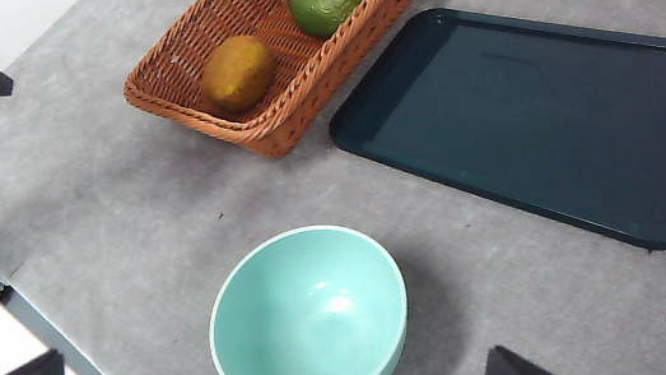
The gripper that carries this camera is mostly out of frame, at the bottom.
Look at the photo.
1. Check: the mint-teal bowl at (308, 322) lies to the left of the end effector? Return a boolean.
False
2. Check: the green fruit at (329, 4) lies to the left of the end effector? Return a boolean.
False
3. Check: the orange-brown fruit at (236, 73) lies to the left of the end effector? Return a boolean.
True
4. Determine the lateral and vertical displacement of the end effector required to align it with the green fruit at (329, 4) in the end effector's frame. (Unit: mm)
46 right and 72 up
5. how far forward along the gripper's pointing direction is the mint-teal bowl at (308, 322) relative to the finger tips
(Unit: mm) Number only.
235
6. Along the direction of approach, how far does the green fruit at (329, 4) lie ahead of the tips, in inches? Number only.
16.7
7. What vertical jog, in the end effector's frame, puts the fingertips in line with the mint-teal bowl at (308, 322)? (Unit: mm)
128 down
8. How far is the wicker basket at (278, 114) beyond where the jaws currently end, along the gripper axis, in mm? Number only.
324
